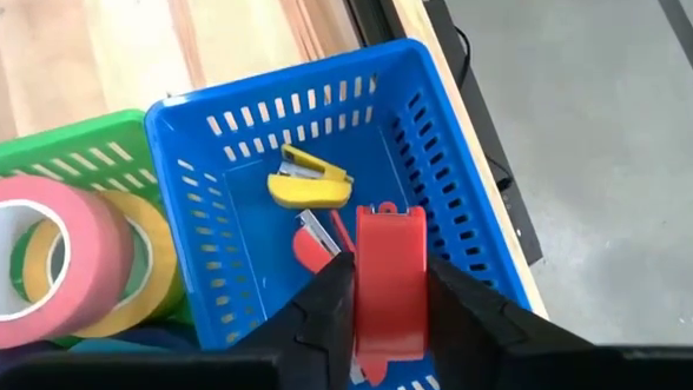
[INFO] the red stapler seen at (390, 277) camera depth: 3.5 inches
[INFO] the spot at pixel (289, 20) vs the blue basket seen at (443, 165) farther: The spot at pixel (289, 20)
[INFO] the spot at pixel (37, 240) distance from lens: 6.2 inches
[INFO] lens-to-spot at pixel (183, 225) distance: 5.2 inches
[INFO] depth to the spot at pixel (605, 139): 44.4 inches
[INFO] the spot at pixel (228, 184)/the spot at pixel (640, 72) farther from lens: The spot at pixel (640, 72)
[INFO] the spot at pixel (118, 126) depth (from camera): 5.6 inches
